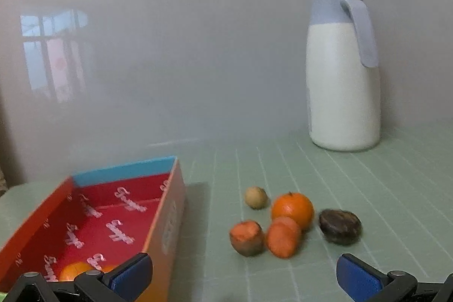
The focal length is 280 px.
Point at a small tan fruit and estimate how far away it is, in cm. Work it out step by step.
Location: (256, 197)
Edge pixels: (244, 198), (269, 198)
Span in pixels = 269 - 244 = 25 px
Physical span: about 3.0 cm
Depth = focal length * physical span / span in pixels = 280 * 3.0 / 25 = 33.6 cm
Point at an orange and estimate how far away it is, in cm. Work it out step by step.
Location: (292, 210)
Edge pixels: (273, 201), (313, 217)
Span in pixels = sqrt((313 - 273)^2 + (217 - 201)^2) = 43 px
Physical span: about 4.2 cm
Depth = focal length * physical span / span in pixels = 280 * 4.2 / 43 = 27.3 cm
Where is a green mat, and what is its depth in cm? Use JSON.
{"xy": [415, 192], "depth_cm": 31.5}
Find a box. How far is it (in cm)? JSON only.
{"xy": [167, 229], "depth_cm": 25.5}
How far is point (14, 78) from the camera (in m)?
0.479
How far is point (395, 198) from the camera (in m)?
0.312
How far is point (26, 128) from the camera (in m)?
0.537
